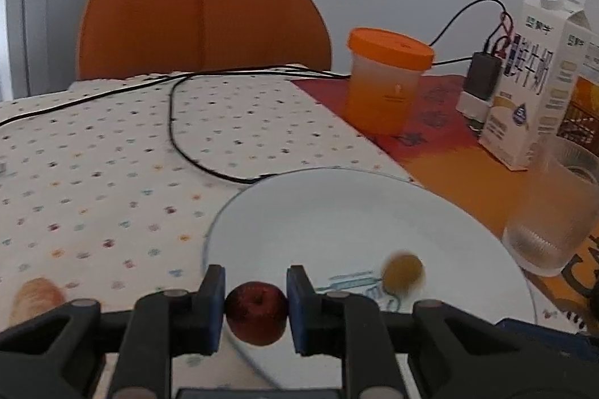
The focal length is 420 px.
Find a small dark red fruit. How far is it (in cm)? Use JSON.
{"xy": [256, 312], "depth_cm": 12.5}
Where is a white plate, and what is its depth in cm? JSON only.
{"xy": [320, 217], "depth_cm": 30.2}
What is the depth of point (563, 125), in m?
0.545
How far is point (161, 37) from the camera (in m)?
0.690
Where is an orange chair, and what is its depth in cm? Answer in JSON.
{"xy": [201, 13], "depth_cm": 74.3}
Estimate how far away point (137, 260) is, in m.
0.267
